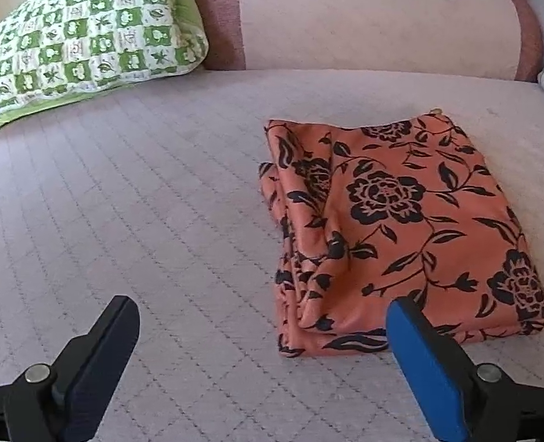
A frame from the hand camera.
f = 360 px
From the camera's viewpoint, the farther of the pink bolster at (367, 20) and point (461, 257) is the pink bolster at (367, 20).
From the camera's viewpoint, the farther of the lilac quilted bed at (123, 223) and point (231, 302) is the lilac quilted bed at (123, 223).
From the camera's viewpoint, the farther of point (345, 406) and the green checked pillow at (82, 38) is the green checked pillow at (82, 38).
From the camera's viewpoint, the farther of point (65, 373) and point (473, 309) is point (473, 309).
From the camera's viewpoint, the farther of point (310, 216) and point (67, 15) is point (67, 15).
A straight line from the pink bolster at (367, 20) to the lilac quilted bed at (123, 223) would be 52 centimeters long.
